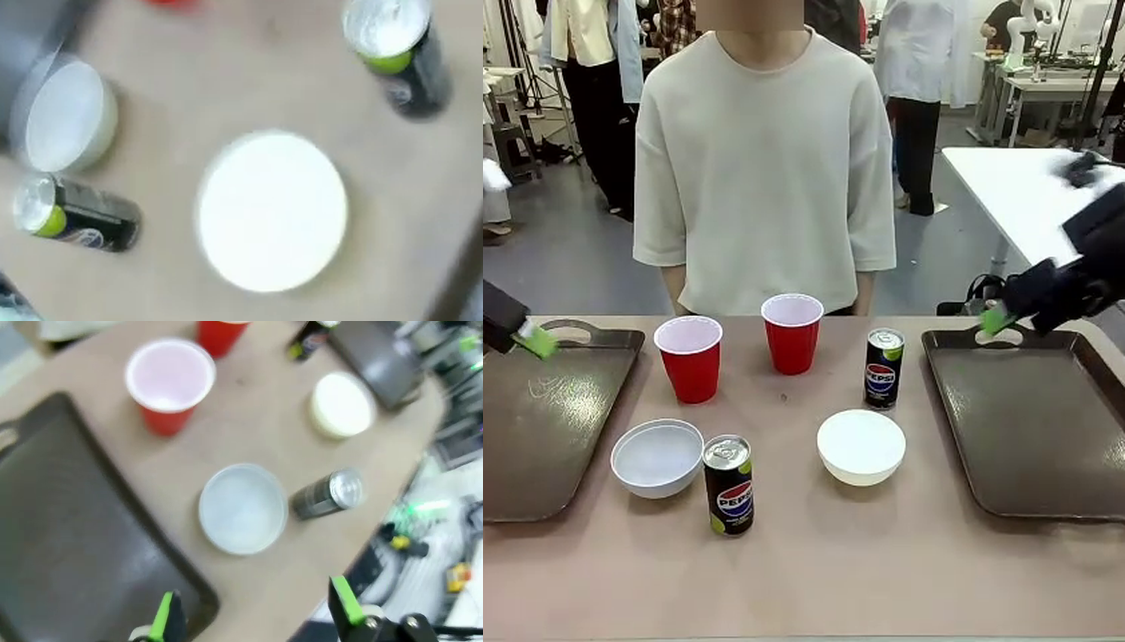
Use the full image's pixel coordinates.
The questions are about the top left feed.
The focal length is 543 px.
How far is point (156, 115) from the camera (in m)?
0.491
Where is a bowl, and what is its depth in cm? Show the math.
Pixel: (272, 212)
Opposite edges: (271, 130), (271, 291)
Size in the image = 291 - 130 = 161 px
True size ≈ 11.5 cm
Distance from the camera = focal length * true size / size in the image = 543 * 11.5 / 161 = 38.8 cm
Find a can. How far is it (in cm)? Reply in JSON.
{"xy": [394, 43], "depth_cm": 29.4}
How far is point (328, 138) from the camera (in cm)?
42.5
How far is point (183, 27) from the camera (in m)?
0.497
